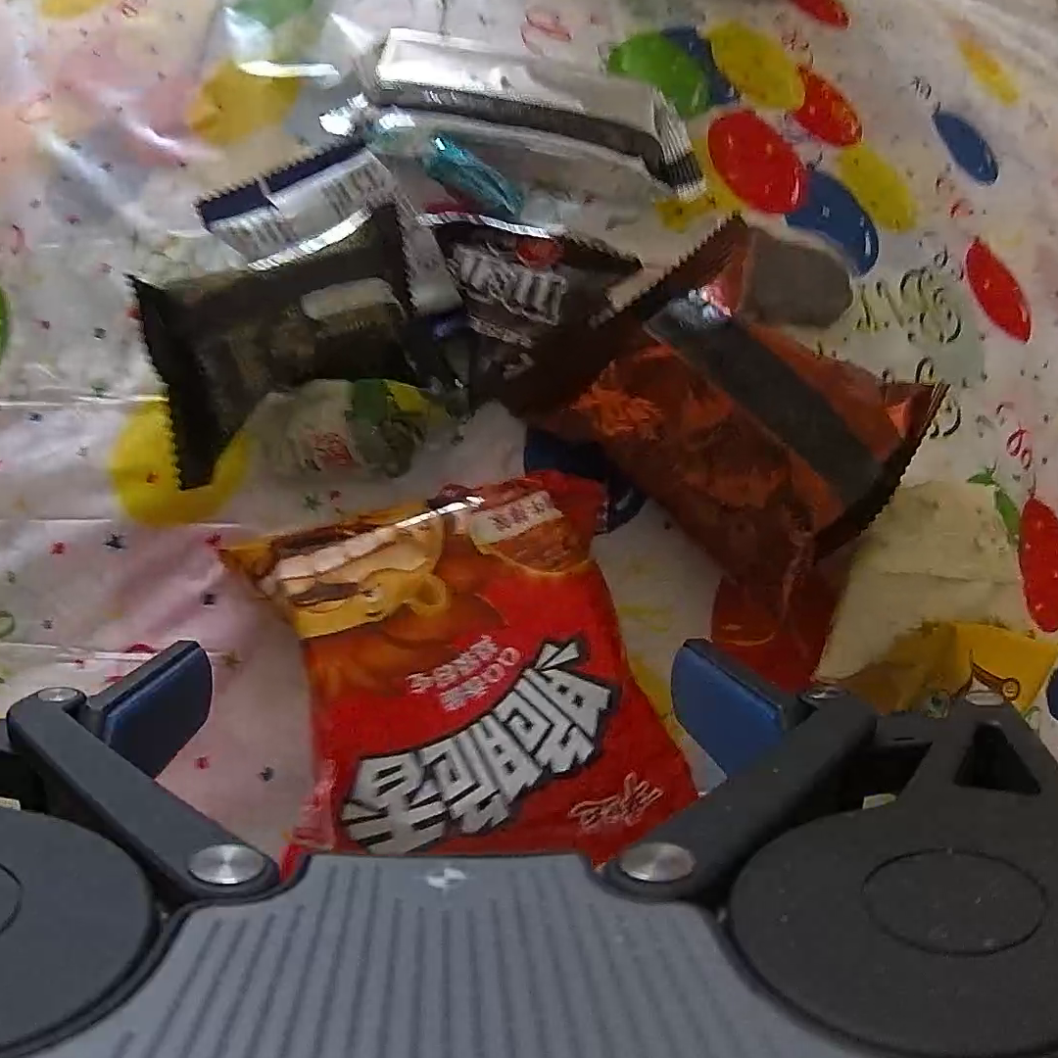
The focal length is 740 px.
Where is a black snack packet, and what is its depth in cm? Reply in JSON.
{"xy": [323, 308], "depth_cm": 16.9}
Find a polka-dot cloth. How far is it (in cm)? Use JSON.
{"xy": [57, 78], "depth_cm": 24.1}
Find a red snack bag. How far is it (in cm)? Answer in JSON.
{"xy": [481, 715], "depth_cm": 15.0}
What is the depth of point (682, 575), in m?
0.194
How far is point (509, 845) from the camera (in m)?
0.140
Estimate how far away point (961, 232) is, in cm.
24.3
